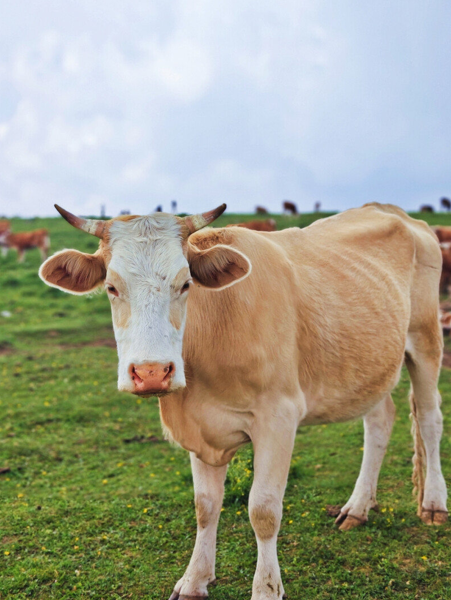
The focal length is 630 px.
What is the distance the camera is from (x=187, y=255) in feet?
13.2

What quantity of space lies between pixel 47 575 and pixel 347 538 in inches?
103

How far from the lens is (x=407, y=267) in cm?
619

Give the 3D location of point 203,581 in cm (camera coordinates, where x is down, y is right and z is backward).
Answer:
(215, -17, -477)

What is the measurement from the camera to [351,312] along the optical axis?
5.29 metres

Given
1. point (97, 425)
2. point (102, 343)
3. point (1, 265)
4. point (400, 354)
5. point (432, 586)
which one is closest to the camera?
point (432, 586)

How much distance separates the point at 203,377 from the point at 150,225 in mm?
1164

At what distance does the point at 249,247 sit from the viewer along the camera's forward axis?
4749 millimetres

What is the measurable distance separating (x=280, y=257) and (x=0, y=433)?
5.73 m

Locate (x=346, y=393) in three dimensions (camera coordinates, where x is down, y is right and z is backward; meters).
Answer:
(0.76, 0.99, -5.18)

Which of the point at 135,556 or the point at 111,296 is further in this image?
the point at 135,556

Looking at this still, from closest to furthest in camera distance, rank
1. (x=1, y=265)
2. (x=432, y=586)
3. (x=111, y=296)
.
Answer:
(x=111, y=296) < (x=432, y=586) < (x=1, y=265)

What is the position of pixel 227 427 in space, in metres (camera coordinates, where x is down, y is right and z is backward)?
(0.91, 0.01, -4.51)

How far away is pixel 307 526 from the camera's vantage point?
230 inches

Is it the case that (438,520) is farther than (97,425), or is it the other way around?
(97,425)

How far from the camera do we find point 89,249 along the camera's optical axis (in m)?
25.2

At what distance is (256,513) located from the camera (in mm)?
4377

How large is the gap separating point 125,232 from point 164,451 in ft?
16.6

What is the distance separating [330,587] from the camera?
191 inches

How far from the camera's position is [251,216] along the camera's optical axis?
1384 inches

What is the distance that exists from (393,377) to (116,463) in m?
3.91

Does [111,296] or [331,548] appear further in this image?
[331,548]

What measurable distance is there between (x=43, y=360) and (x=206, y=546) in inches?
365
